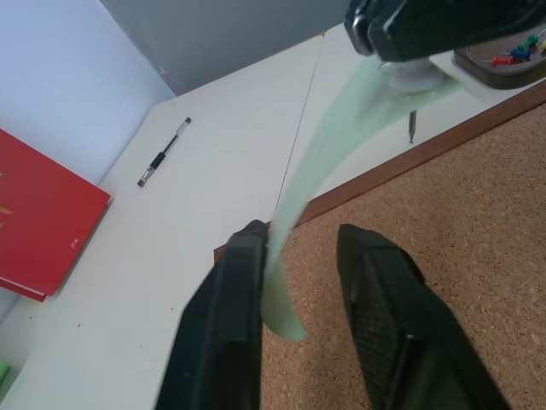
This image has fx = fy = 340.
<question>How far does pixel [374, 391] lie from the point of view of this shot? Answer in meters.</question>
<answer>0.071m.</answer>
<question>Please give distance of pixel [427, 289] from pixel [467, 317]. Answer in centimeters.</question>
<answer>12.7cm.</answer>
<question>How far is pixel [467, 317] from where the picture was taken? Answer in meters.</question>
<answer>0.166m.</answer>
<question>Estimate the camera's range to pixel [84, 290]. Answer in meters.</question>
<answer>0.397m.</answer>
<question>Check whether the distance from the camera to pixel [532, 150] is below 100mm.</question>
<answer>No.</answer>
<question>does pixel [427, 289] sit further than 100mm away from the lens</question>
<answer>No.</answer>
